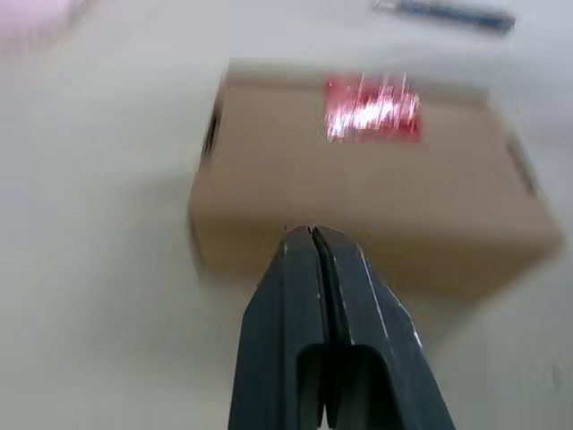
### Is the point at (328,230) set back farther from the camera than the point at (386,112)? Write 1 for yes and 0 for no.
0

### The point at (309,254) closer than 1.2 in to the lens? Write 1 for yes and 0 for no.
0

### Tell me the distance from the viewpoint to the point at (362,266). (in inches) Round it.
~3 in

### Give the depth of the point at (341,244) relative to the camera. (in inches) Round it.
~3 in

